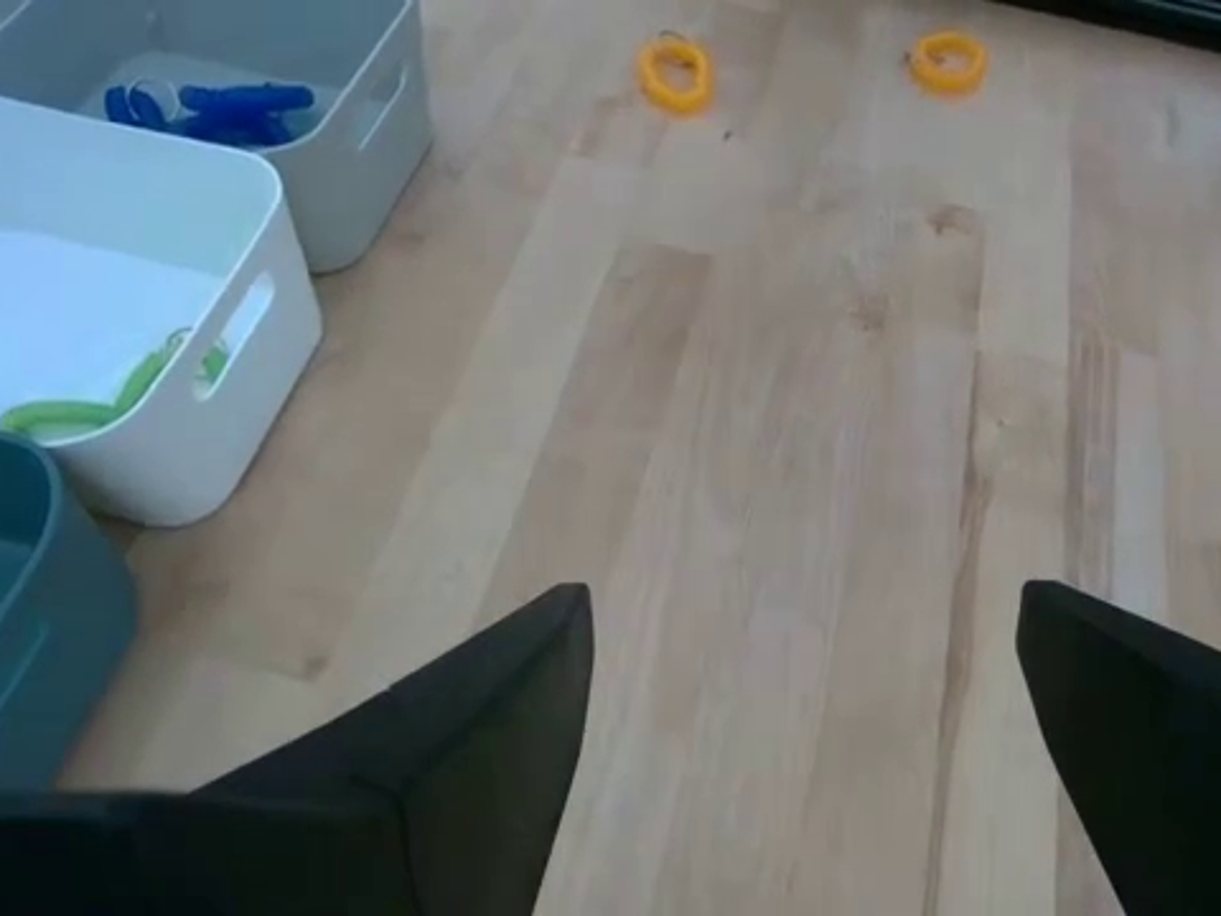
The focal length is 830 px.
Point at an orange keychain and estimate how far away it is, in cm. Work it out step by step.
Pixel: (672, 49)
Edges: (637, 73), (708, 73)
Apparent span = 708 - 637 = 71 px
Real span ≈ 4.1 cm
Depth = focal length × real span / apparent span = 830 × 4.1 / 71 = 47.9 cm
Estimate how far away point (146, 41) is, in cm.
44.2
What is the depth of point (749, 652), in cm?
32.5
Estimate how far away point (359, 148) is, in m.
0.366
